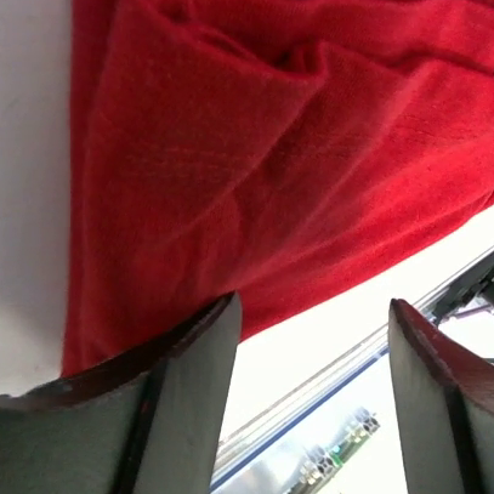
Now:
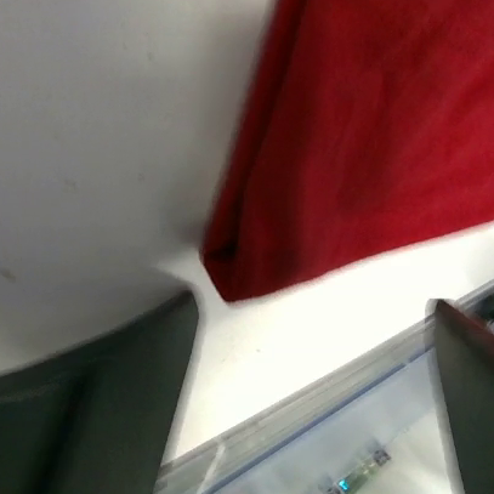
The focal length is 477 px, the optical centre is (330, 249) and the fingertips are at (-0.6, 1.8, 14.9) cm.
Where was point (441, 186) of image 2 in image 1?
[348, 246]
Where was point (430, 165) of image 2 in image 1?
[326, 239]
